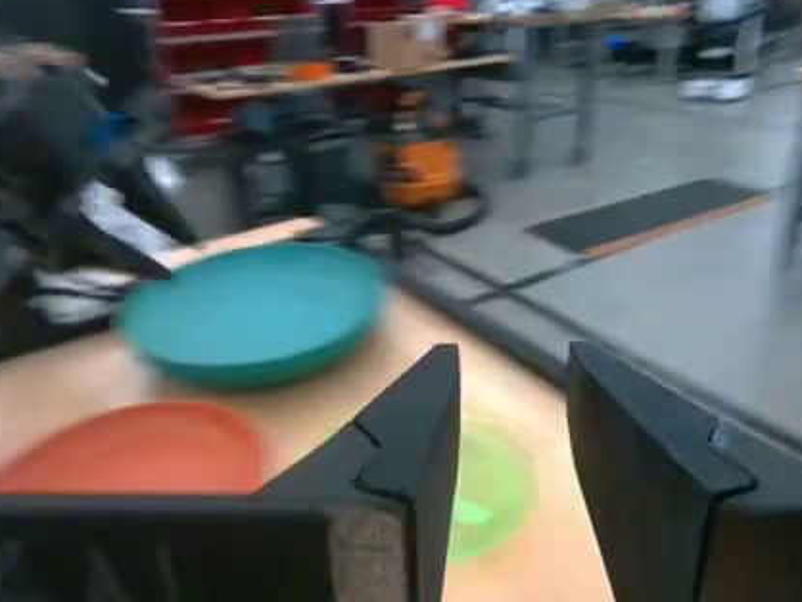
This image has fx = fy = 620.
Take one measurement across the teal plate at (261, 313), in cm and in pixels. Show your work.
Actual size ≈ 22.7 cm
Edges: (125, 337), (383, 298)
Size in the image = sqrt((383 - 125)^2 + (337 - 298)^2) = 261 px
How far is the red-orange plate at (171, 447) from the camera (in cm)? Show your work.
Actual size ≈ 16.8 cm
Edges: (33, 447), (261, 447)
Size in the image = 261 - 33 = 228 px
Distance = focal length * actual size / size in the image = 620 * 16.8 / 228 = 45.7 cm
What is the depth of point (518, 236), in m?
3.08
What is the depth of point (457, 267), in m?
2.78
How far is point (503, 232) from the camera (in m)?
3.14
